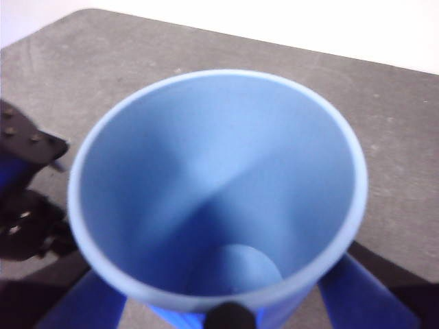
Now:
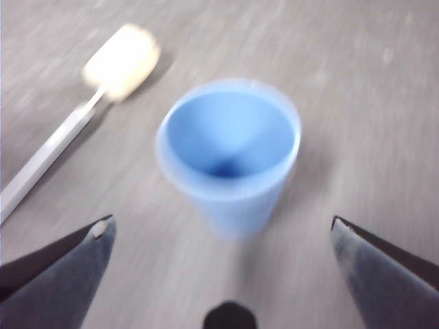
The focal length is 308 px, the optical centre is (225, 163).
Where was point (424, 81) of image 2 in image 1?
[399, 171]
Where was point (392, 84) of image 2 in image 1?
[377, 172]
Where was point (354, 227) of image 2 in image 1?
on the gripper
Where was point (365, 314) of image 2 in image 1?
on the gripper
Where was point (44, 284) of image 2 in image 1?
on the gripper
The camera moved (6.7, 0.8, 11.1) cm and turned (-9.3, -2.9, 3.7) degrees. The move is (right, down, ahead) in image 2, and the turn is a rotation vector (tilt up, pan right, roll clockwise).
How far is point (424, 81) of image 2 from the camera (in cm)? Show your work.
Same point in image 1: (399, 171)
Lens distortion: small
Corrected for the turn = (399, 171) rotated by (9.3, 2.9, -3.7) degrees = (421, 108)
Parallax in y = 108 - 81 = 27 px
Pixels from centre = 108 - 163 = -55 px
Depth = (focal length * move down - pixels from centre * move ahead) / parallax = (308 * 0.8 - (-55) * 11.1) / 27 = (246.4 - (-610.5)) / 27 = 856.9 / 27 = 31.7 cm
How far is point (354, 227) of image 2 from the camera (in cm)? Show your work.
Same point in image 1: it moves with the camera, so can't triangulate
Estimated depth: about 11.8 cm
